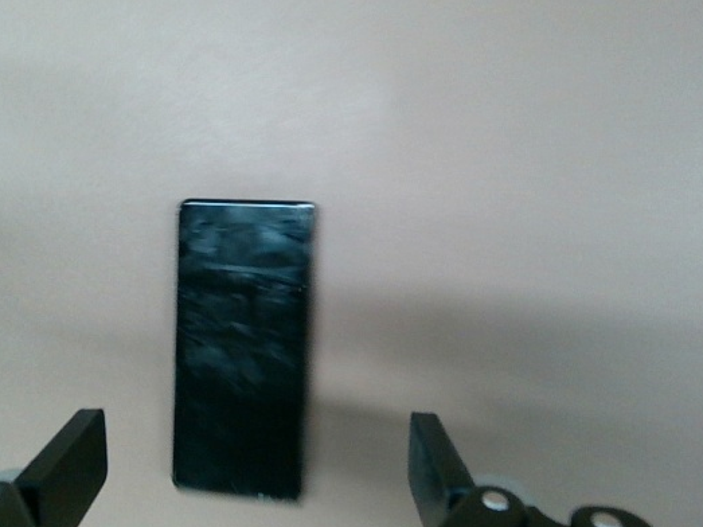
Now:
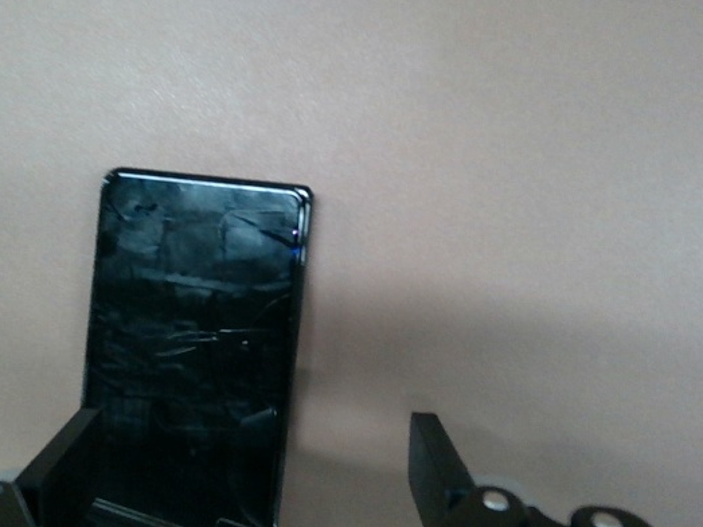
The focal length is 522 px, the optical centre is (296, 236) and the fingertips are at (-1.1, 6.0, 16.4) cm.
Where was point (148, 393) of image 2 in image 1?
[217, 342]
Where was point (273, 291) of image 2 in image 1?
[292, 271]
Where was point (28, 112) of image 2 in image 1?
[126, 167]
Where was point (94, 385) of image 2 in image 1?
[181, 342]
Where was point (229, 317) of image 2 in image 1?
[263, 290]
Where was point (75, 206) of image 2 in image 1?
[161, 225]
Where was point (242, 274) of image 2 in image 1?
[274, 263]
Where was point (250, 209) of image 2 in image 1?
[274, 219]
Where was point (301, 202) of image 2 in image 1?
[309, 212]
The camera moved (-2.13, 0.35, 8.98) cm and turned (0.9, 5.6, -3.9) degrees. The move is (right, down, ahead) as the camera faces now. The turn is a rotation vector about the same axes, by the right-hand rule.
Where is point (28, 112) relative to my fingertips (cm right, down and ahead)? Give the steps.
In image 1: (126, 167)
Lens distortion: small
With the camera's turn undone = (126, 167) rotated by (-0.9, -5.6, 3.9) degrees = (73, 159)
Shift in y = 159 − 112 = 47 px
Pixels from centre = 159 − 236 = -77 px
Depth = (focal length × move down − pixels from centre × move ahead) ÷ shift = (522 × 0.35 − (-77) × 8.98) ÷ 47 = (182.7 − (-691.46)) ÷ 47 = 874.16 ÷ 47 = 18.6 cm
Right of the camera = (x − centre x) × depth ÷ focal length = (28 − 296) × 18.6 ÷ 522 = -9.5 cm
Down from the camera = (y − centre y) × depth ÷ focal length = (112 − 236) × 18.6 ÷ 522 = -4.4 cm
Offset = (right, down, depth) − fingertips = (-9.5, -4.4, 18.6) − (-1.1, 6.0, 16.4) = (-8.4, -10.4, 2.2) cm
Between the fingers? no
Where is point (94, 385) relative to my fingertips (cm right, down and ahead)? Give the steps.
In image 1: (181, 342)
Lens distortion: small
With the camera's turn undone = (181, 342) rotated by (-0.9, -5.6, 3.9) degrees = (118, 344)
Shift in y = 344 − 385 = -41 px
Pixels from centre = 344 − 236 = 108 px
Depth = (focal length × move down − pixels from centre × move ahead) ÷ shift = (522 × 0.35 − 108 × 8.98) ÷ (-41) = (182.7 − 969.84) ÷ (-41) = -787.14 ÷ (-41) = 19.2 cm
Right of the camera = (x − centre x) × depth ÷ focal length = (94 − 296) × 19.2 ÷ 522 = -7.4 cm
Down from the camera = (y − centre y) × depth ÷ focal length = (385 − 236) × 19.2 ÷ 522 = 5.5 cm
Offset = (right, down, depth) − fingertips = (-7.4, 5.5, 19.2) − (-1.1, 6.0, 16.4) = (-6.3, -0.5, 2.8) cm
Between the fingers? no
